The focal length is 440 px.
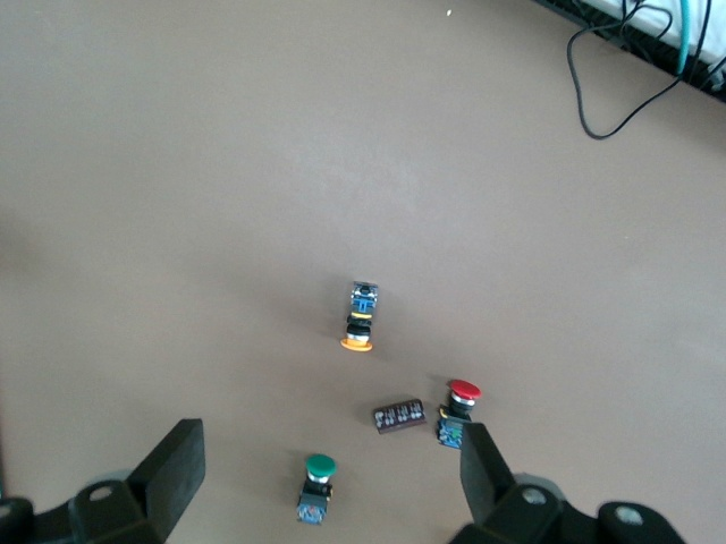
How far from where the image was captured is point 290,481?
1.880 ft

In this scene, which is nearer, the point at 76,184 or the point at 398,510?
the point at 76,184

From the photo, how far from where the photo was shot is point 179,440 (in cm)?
13.2

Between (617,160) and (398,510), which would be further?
(398,510)

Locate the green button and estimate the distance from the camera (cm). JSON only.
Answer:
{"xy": [319, 486], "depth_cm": 54.9}

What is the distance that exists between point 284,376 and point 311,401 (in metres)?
0.048

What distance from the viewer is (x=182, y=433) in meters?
0.136

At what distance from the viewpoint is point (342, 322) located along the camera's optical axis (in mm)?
552

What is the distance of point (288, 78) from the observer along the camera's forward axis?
20.63 inches

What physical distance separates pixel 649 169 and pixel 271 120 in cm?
46.8

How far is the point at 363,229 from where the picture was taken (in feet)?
1.777

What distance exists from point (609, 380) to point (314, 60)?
545 mm

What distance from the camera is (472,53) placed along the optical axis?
1.717 ft

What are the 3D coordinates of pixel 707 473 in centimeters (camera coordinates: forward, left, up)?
(57.6, -45.1, -26.4)

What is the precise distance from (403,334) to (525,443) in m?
0.217

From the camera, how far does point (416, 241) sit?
54.4 centimetres

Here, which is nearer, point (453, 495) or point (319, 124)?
point (319, 124)

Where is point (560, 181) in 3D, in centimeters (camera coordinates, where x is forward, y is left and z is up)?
(53.8, -24.0, 11.3)
